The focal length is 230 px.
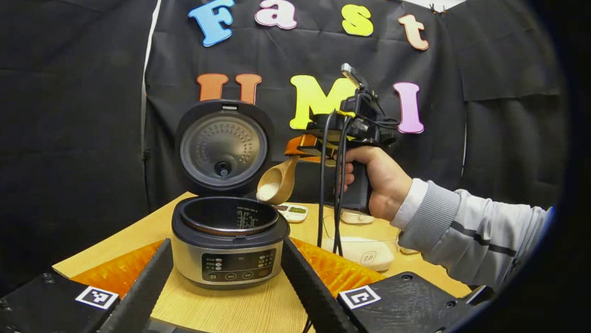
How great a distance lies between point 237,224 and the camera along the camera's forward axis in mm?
533

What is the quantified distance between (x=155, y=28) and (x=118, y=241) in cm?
119.8

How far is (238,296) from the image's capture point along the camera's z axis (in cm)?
35.0

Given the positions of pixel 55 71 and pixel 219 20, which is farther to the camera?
pixel 219 20

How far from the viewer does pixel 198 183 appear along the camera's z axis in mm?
485

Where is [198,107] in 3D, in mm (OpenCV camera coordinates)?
(-190, -132, 407)

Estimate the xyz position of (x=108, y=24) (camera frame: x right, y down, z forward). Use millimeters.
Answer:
(-783, -719, 557)

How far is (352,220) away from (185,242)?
1.922 feet

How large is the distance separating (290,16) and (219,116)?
91.7cm

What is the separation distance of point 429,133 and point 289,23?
947mm

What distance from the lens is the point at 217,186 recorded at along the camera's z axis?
0.508 m

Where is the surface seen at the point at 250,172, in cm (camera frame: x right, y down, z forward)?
(-10.7, 1.7, 53.6)

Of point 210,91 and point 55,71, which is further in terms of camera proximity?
point 210,91

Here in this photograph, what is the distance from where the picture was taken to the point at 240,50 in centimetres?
94.9

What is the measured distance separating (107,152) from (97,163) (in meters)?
0.079

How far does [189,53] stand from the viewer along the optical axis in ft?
2.996

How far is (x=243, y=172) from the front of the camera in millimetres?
533

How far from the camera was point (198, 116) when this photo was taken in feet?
1.367

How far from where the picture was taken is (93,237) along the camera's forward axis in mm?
695

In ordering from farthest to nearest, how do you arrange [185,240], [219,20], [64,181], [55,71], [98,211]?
[219,20], [98,211], [64,181], [55,71], [185,240]

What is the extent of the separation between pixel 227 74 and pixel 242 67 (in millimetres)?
83

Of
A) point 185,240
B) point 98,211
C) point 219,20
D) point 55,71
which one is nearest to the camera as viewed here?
point 185,240

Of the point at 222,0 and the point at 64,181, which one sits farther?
the point at 222,0
